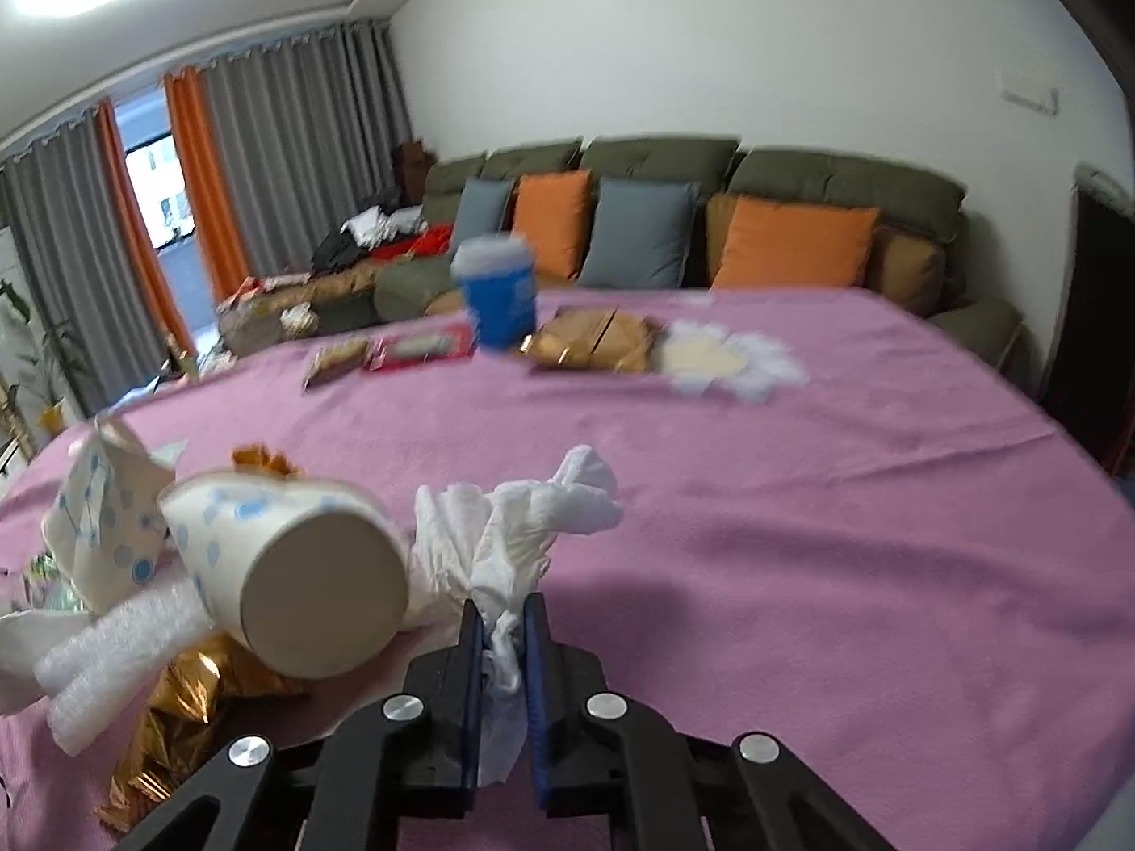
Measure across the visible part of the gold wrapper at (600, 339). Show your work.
Real size ≈ 8.2 cm
Edge pixels: (530, 335), (652, 343)
Size in pixels = √((652 - 530)² + (343 - 335)²) = 122 px
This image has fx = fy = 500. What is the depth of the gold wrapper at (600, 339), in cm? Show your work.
Distance from the camera = focal length · real size / size in pixels = 500 · 8.2 / 122 = 33.6 cm
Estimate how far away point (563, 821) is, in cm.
10.9
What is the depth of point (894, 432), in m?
0.208
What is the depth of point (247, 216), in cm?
312.0
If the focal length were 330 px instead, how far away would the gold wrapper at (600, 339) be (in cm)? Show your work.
Distance from the camera = focal length · real size / size in pixels = 330 · 8.2 / 122 = 22.2 cm
